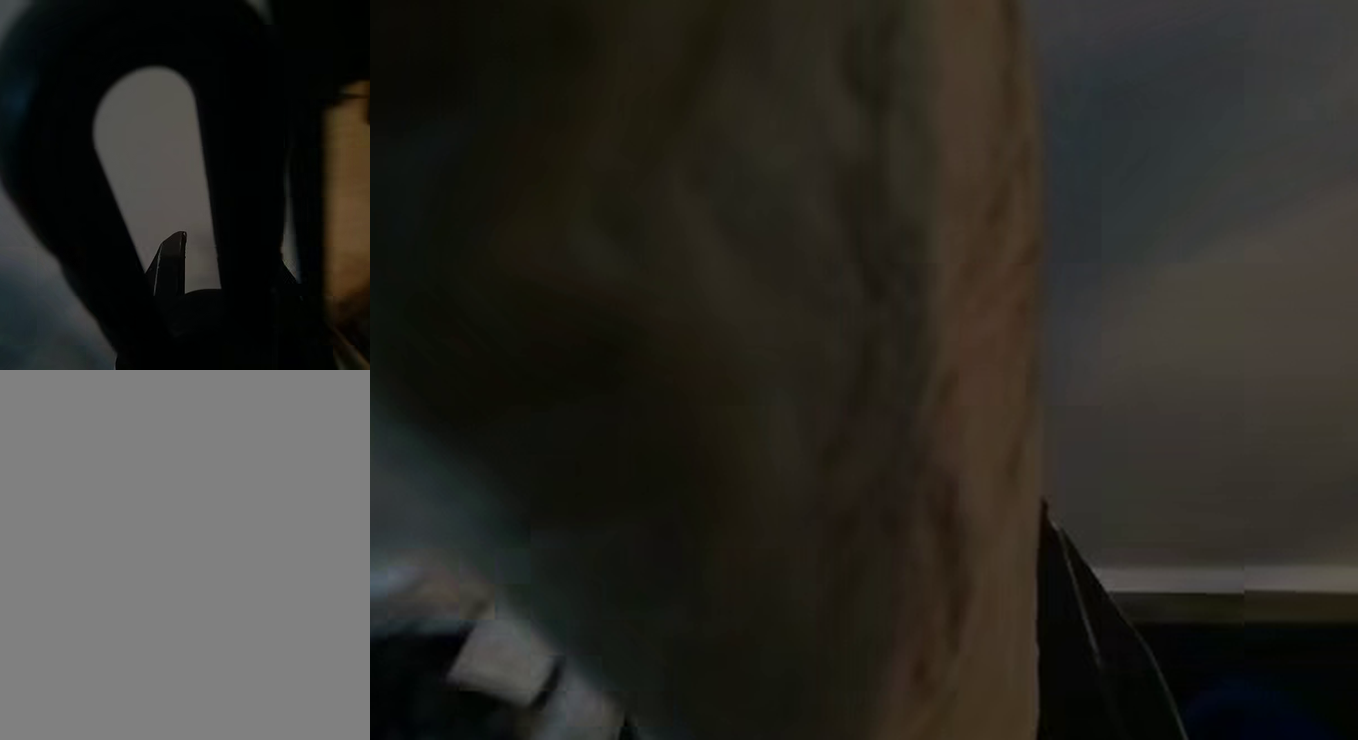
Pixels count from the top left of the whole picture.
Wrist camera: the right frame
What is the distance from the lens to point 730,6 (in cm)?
6.4

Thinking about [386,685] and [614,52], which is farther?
[386,685]

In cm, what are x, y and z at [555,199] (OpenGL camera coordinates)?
(-2.2, 1.2, -6.4)

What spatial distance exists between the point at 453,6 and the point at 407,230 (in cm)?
1.5

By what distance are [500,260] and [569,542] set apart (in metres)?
0.021

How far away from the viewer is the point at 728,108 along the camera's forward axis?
0.220 ft

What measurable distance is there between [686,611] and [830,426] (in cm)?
1.7

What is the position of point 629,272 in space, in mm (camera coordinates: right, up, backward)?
(-17, 7, -66)

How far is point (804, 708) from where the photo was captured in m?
0.064

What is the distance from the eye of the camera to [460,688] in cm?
63.4

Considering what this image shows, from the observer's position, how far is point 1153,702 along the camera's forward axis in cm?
7.0

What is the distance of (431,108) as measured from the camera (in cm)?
6.0

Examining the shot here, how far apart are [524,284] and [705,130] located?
17 mm

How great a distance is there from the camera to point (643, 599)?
66mm

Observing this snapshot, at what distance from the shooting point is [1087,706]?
7.0 centimetres

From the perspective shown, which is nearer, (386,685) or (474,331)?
(474,331)

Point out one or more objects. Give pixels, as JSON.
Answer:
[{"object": "pale broom handle", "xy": [842, 393]}]
